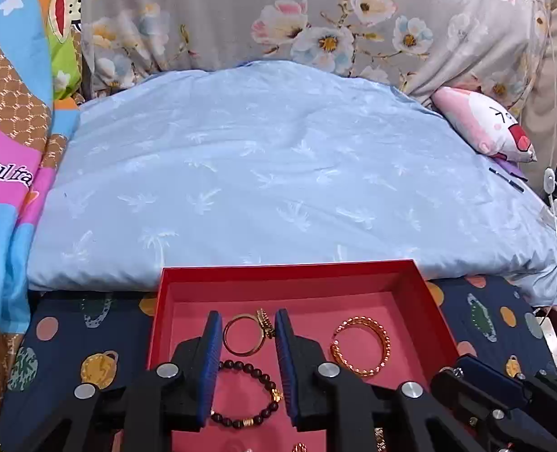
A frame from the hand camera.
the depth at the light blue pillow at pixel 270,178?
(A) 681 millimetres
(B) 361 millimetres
(B) 361 millimetres
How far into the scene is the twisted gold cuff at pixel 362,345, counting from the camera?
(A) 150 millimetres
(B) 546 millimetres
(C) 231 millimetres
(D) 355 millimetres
(C) 231 millimetres
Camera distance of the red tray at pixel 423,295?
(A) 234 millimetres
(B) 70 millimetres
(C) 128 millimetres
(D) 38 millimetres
(A) 234 millimetres
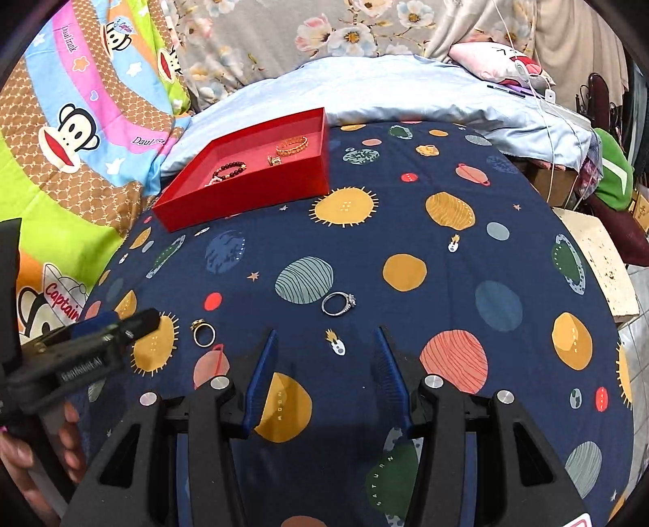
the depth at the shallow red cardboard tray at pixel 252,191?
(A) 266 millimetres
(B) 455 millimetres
(A) 266 millimetres
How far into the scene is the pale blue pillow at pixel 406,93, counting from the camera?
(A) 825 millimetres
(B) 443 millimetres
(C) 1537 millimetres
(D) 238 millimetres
(B) 443 millimetres
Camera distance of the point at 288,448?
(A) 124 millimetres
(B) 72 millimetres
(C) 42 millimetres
(A) 124 millimetres
